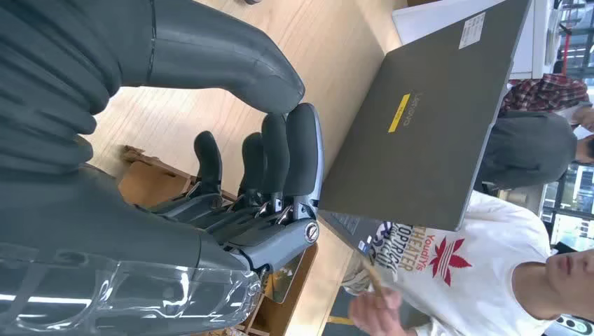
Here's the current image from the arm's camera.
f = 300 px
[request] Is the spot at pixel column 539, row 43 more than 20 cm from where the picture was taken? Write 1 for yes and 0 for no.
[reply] 1
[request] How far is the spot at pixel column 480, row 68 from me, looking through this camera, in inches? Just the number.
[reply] 14.7
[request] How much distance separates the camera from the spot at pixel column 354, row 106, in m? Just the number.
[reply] 0.553
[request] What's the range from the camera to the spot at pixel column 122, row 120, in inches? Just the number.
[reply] 10.9
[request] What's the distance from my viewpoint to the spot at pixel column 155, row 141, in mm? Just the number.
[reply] 304
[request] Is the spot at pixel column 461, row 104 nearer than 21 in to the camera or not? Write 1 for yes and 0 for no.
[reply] 1
